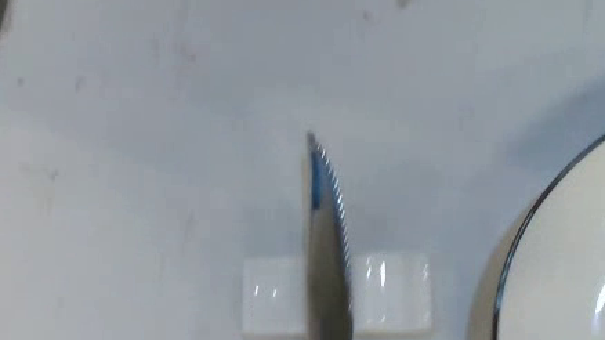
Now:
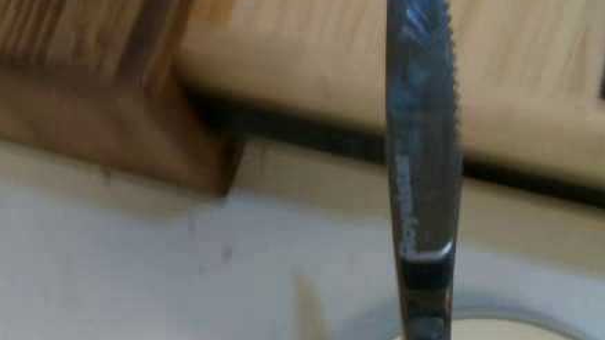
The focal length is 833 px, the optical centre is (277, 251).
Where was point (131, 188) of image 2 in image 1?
out of view
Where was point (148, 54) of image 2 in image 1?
out of view
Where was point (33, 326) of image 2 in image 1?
[136, 91]
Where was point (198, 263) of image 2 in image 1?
[362, 12]
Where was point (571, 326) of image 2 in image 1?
out of view
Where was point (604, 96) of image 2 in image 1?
out of view
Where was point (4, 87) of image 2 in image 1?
out of view
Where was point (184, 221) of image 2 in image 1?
out of view
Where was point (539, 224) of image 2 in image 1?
out of view
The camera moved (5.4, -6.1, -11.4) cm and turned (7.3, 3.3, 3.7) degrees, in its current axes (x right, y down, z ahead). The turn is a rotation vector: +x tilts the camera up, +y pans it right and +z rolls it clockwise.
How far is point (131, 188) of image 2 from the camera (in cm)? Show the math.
In image 1: out of view, so can't triangulate
Depth ≈ 49.1 cm
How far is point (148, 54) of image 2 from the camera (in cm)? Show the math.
In image 1: out of view, so can't triangulate
Depth ≈ 34.2 cm
